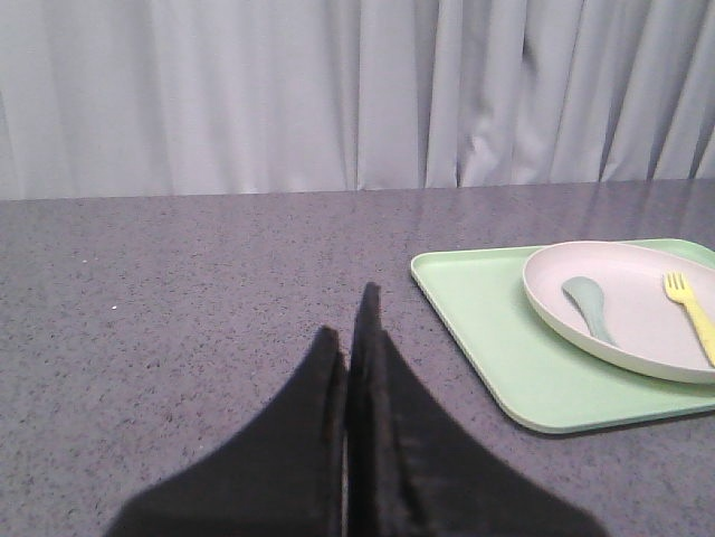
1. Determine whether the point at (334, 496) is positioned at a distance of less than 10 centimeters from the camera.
Yep
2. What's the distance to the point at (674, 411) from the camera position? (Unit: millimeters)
~408 millimeters
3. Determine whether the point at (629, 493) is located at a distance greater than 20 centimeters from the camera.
Yep
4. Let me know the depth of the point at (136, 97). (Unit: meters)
~0.697 meters
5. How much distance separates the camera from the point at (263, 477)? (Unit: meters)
~0.064 meters
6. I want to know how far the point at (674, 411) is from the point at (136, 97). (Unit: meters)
~0.664 meters
